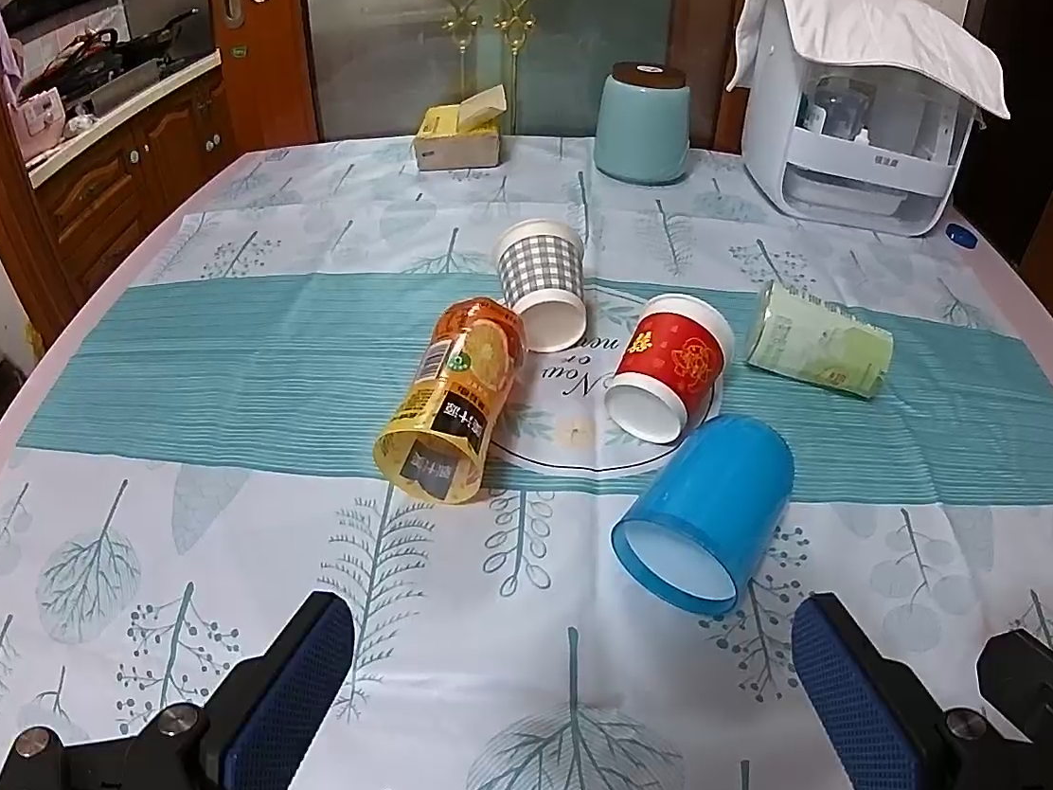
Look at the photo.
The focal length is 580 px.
How much is the width of the blue cup located at (692, 541)? approx. 0.069 m
what depth is the blue cup located at (692, 541) at approx. 0.266 m
Determine the length of the blue cup located at (692, 541). approx. 0.111 m
Roughly how far is the blue cup located at (692, 541) from the teal canister located at (645, 100) in the actual scene? approx. 0.513 m
